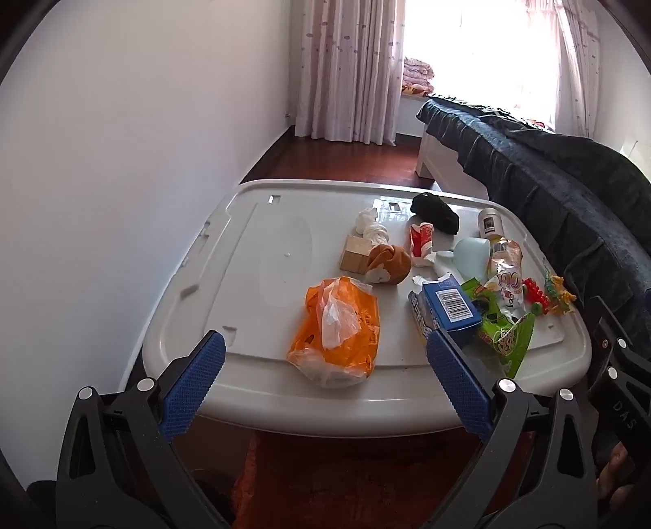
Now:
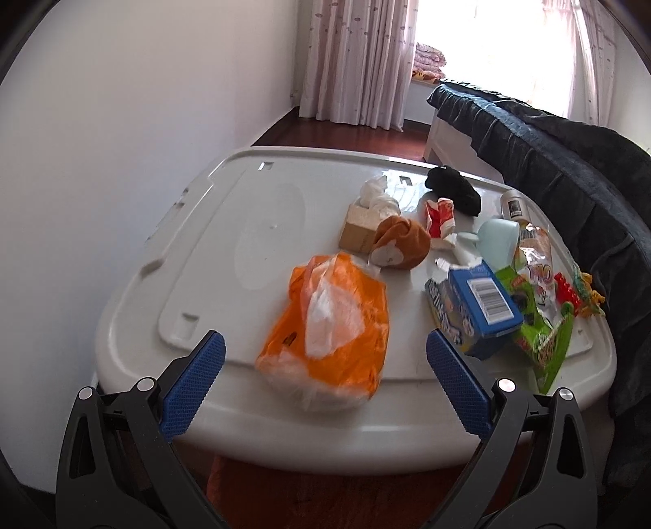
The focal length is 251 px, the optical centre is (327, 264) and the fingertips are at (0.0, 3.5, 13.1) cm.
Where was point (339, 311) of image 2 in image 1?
[343, 318]
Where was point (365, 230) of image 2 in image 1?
[360, 256]
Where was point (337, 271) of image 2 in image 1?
[340, 290]
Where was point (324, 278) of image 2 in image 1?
[332, 295]
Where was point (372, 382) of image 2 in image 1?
[368, 365]
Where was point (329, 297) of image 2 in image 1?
[336, 308]
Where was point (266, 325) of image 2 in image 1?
[291, 330]
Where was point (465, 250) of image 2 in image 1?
[442, 266]
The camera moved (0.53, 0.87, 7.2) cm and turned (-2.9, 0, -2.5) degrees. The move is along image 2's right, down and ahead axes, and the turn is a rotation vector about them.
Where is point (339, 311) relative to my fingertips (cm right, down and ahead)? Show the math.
Match in image 1: (343, 318)
Lens distortion: small
Corrected for the turn = (343, 318) rotated by (2.9, 0, 2.5) degrees = (341, 305)
Parallax in y = 305 - 311 = -6 px, too small to triangulate
Depth ≈ 13.9 cm
Right of the camera = (x - centre x) * depth / focal length = (339 - 327) * 13.9 / 251 = 0.7 cm
Down from the camera = (y - centre y) * depth / focal length = (311 - 264) * 13.9 / 251 = 2.6 cm
Offset = (right, down, depth) - fingertips = (0.7, 2.6, 13.9) - (0.0, 3.5, 13.1) = (0.7, -0.9, 0.8) cm
Between the fingers? maybe
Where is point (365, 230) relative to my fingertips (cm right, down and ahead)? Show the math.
Match in image 1: (360, 256)
Lens distortion: small
Corrected for the turn = (360, 256) rotated by (2.9, 0, 2.5) degrees = (361, 245)
Parallax in y = 245 - 230 = 15 px
Pixels from centre = 245 - 264 = -19 px
Depth = (focal length * move down - pixels from centre * move ahead) / parallax = (251 * 0.87 - (-19) * 7.2) / 15 = (218.37 - (-136.8)) / 15 = 355.17 / 15 = 23.7 cm
Right of the camera = (x - centre x) * depth / focal length = (365 - 327) * 23.7 / 251 = 3.6 cm
Down from the camera = (y - centre y) * depth / focal length = (230 - 264) * 23.7 / 251 = -3.2 cm
Offset = (right, down, depth) - fingertips = (3.6, -3.2, 23.7) - (0.0, 3.5, 13.1) = (3.6, -6.7, 10.6) cm
Between the fingers? no
